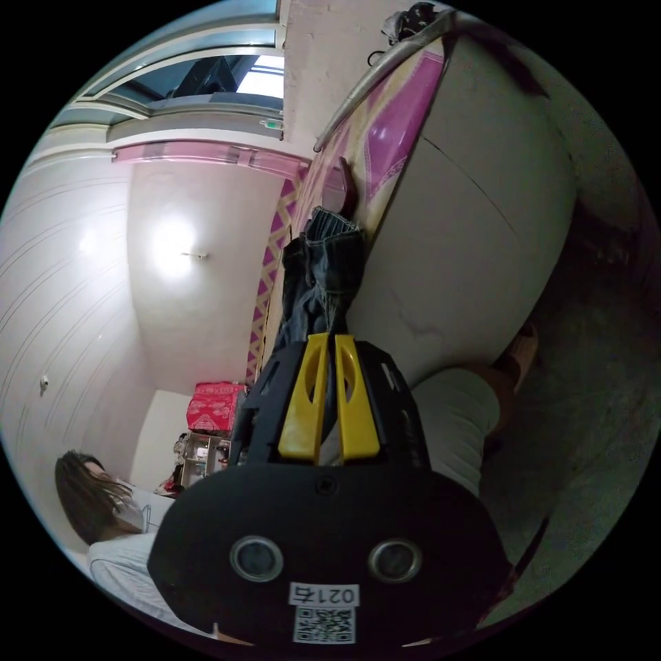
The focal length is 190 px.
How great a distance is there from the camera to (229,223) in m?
2.064

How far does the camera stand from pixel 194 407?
3.105 meters

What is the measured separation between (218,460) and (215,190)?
438.4 cm

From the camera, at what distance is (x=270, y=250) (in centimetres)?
240.1

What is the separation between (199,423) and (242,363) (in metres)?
1.490

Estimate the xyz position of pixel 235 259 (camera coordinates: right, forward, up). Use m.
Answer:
(-1.355, 2.366, 1.035)

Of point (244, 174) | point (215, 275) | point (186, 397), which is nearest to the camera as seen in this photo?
point (244, 174)

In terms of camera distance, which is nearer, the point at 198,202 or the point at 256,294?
the point at 198,202

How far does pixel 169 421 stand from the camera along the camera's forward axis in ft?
9.377

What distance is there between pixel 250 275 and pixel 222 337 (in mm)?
1249

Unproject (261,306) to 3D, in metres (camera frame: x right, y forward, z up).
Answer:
(-1.099, 2.855, 0.434)

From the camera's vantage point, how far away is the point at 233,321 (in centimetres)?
291.1

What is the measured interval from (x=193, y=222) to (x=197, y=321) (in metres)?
1.559

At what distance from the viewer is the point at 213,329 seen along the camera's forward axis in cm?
289.9

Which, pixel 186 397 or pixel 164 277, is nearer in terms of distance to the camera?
pixel 164 277

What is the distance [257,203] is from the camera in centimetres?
201.8

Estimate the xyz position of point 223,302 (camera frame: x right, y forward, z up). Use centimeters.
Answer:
(-169.1, 268.7, 48.6)

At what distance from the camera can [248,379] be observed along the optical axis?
3.712 metres

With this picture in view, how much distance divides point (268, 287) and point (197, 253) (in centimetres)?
115.6

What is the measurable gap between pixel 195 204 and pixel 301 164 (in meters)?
1.434

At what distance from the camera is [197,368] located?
3.253 metres

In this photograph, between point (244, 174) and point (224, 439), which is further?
point (224, 439)

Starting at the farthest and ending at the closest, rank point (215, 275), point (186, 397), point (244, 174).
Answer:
point (186, 397)
point (215, 275)
point (244, 174)
